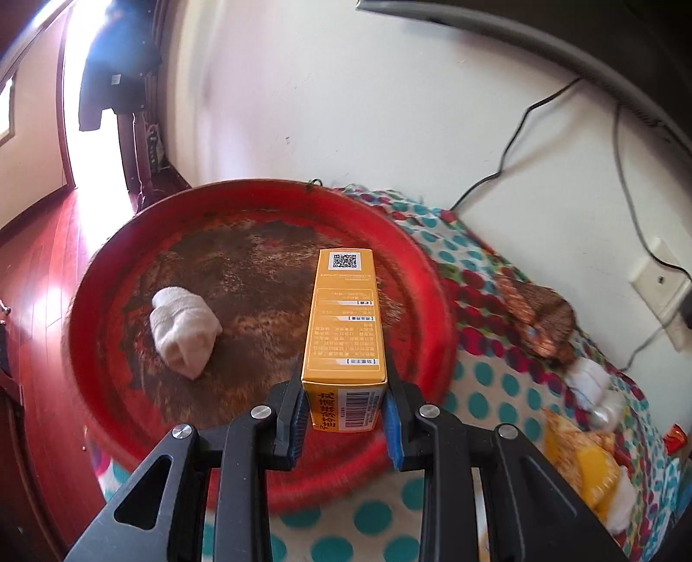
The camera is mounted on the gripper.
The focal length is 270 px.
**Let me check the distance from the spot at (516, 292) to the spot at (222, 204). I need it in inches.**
about 14 in

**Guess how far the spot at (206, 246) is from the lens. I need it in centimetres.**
about 25 cm

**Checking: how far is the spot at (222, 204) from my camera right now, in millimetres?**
about 285 mm

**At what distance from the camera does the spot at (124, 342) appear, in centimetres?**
about 16 cm

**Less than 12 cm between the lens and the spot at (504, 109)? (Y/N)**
N

